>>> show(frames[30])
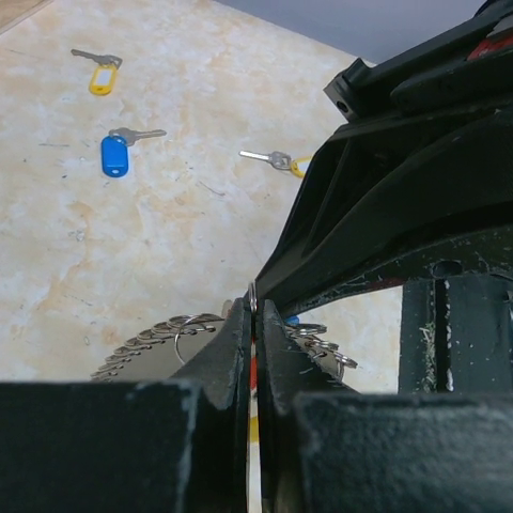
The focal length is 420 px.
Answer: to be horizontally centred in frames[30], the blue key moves right.
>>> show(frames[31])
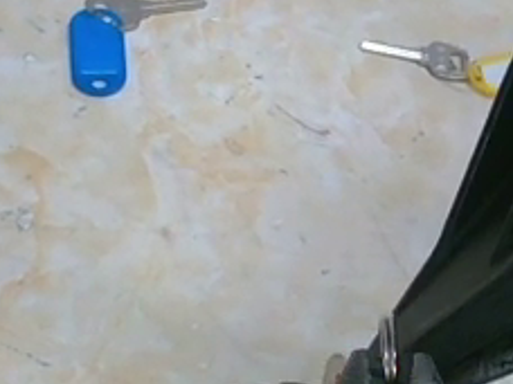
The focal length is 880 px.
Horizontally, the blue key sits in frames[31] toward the left.
